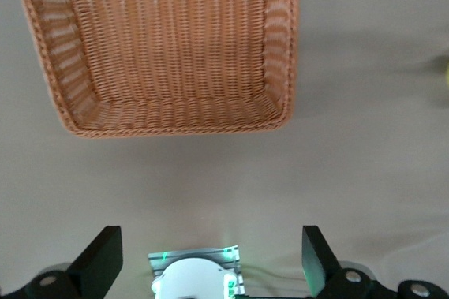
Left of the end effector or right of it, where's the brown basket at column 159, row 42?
Left.
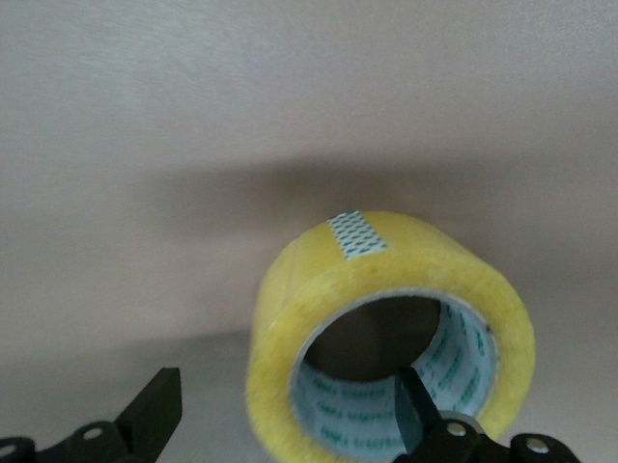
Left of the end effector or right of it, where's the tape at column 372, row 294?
Right.
